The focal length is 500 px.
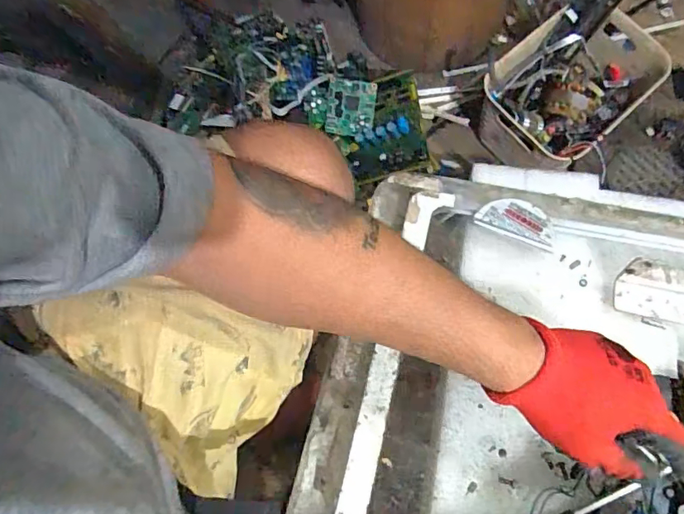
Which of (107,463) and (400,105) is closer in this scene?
(107,463)

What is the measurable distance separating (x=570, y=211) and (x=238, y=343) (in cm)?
35.6

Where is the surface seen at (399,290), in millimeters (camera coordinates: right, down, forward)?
(37, 21, 307)

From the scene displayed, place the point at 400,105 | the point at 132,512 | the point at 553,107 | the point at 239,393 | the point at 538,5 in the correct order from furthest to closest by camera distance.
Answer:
the point at 538,5 → the point at 400,105 → the point at 553,107 → the point at 239,393 → the point at 132,512

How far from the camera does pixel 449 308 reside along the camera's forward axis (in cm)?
31.4

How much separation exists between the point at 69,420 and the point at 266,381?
0.15 metres

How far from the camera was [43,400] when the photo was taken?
31.5cm

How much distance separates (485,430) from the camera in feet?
1.41

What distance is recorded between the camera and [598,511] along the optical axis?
0.37 meters

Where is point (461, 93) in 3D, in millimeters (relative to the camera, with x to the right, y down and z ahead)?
(231, -314, 945)

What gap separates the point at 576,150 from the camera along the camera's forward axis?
73.8 cm

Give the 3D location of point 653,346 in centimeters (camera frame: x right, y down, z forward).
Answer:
(28.9, 8.3, 43.7)

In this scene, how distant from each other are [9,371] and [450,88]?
84.6cm

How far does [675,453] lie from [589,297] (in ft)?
0.58

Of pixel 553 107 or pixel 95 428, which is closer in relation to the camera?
pixel 95 428

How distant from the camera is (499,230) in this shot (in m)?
0.50

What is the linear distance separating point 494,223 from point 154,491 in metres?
0.38

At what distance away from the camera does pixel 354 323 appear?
1.022 feet

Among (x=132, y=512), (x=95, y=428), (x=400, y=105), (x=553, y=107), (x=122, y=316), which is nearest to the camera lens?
(x=132, y=512)

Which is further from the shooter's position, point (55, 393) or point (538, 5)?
point (538, 5)

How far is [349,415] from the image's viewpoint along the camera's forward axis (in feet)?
1.47

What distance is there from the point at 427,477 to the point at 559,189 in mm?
335

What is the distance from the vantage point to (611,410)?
0.32 metres
